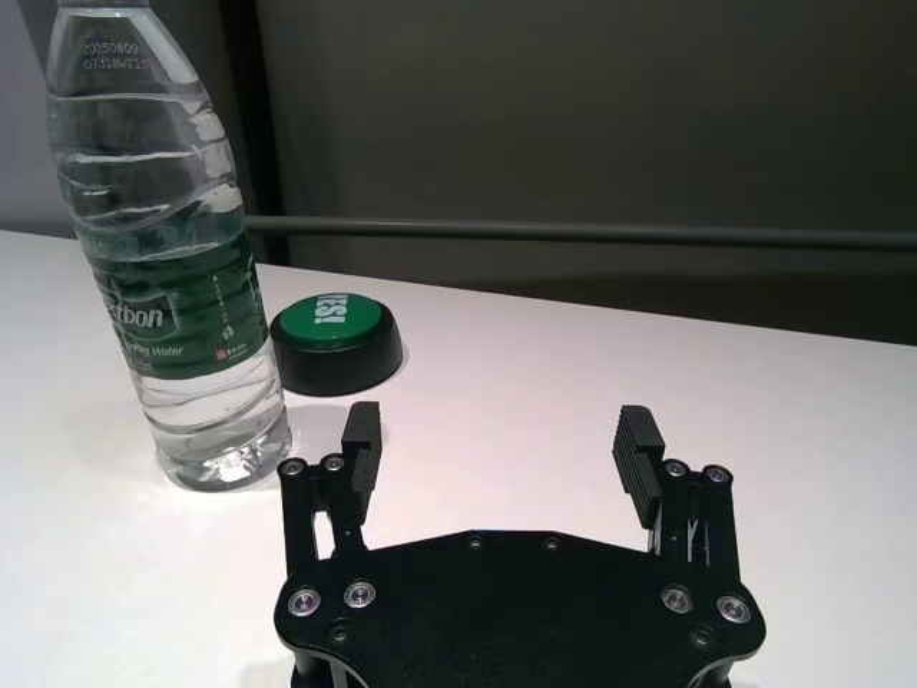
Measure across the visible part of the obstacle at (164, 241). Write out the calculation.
True span: about 5.7 cm
Endpoints: (87, 259), (245, 224)
Apparent span = sqrt((245 - 87)^2 + (259 - 224)^2) = 162 px
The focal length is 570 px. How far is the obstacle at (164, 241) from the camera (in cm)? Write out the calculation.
Depth = focal length * true span / apparent span = 570 * 5.7 / 162 = 20.1 cm
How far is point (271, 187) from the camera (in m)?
0.927
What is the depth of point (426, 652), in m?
0.093
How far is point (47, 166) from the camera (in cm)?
54.2
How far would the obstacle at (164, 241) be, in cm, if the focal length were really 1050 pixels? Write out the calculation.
Depth = focal length * true span / apparent span = 1050 * 5.7 / 162 = 36.9 cm
